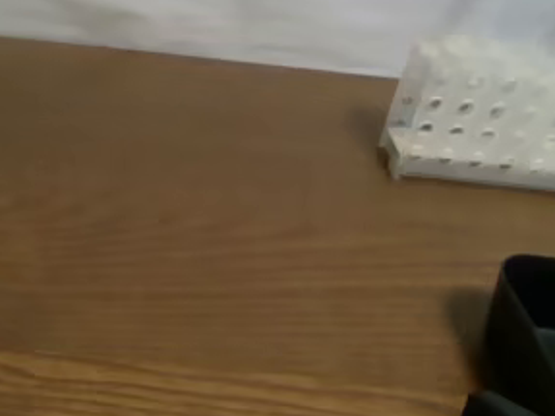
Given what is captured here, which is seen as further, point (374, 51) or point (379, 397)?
point (374, 51)

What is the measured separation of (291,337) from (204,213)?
0.106 meters

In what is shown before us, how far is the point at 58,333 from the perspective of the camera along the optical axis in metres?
0.292

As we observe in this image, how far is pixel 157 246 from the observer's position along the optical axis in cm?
36.1

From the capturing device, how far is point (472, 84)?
17.59 inches

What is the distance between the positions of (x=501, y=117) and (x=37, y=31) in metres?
0.409

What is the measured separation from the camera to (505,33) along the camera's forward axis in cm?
63.2

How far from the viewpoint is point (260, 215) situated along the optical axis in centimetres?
40.8

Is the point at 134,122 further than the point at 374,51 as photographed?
No

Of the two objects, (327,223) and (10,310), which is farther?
(327,223)

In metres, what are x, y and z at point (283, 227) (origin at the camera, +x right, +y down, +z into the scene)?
(0.002, 0.012, 0.401)

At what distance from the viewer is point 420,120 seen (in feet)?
1.513

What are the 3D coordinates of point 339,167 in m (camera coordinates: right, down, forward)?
(0.043, -0.030, 0.476)

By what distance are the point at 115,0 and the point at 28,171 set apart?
0.792ft

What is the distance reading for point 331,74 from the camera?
2.008ft

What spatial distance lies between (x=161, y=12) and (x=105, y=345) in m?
0.381

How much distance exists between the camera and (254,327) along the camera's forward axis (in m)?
0.326

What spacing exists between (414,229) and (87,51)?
1.095 ft

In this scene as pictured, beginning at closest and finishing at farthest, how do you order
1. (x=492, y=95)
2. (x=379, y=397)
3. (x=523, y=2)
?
(x=379, y=397)
(x=492, y=95)
(x=523, y=2)

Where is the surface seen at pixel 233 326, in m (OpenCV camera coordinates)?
(-0.024, 0.060, 0.324)

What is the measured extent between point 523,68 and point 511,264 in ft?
0.560

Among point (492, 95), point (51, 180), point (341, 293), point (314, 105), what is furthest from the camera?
point (314, 105)

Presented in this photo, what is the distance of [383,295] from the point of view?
0.369 metres
